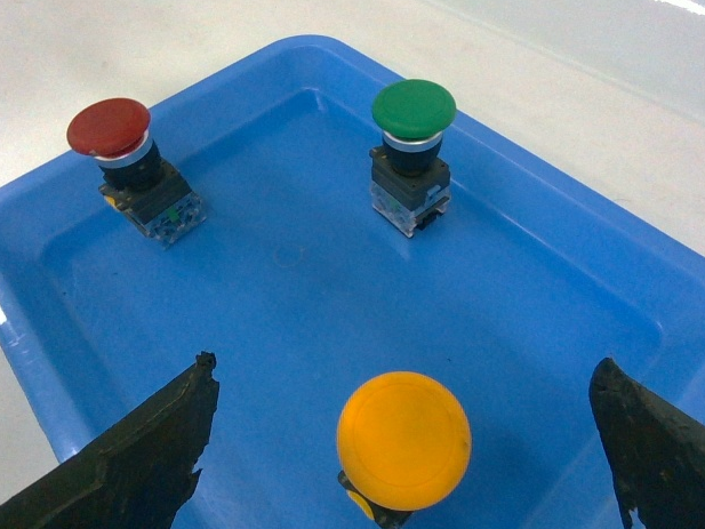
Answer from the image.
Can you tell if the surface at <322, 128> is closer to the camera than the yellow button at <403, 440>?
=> no
